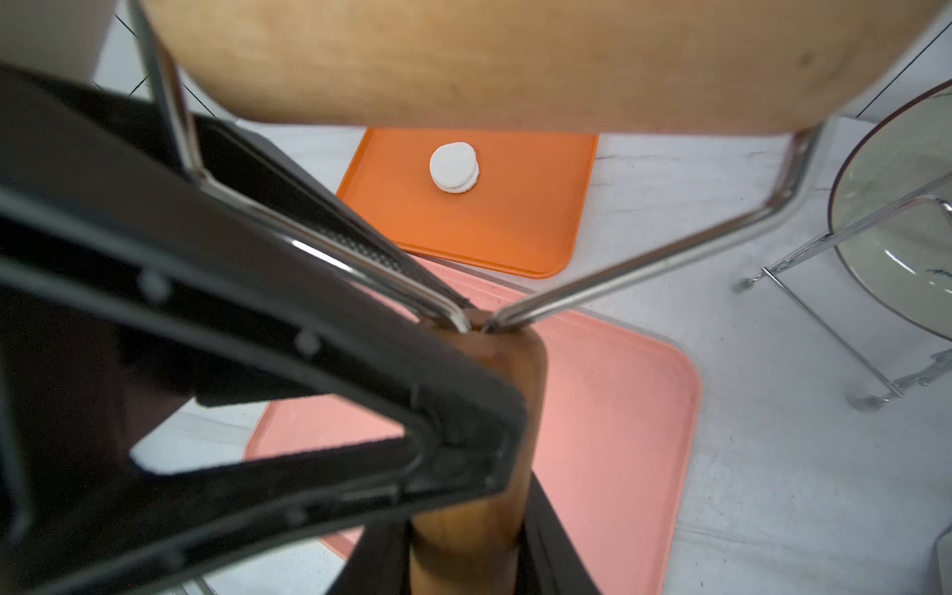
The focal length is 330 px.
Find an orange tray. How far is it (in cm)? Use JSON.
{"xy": [514, 215], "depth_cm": 39.3}
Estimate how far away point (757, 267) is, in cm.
31.8
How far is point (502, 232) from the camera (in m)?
0.388
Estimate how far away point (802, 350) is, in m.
0.288
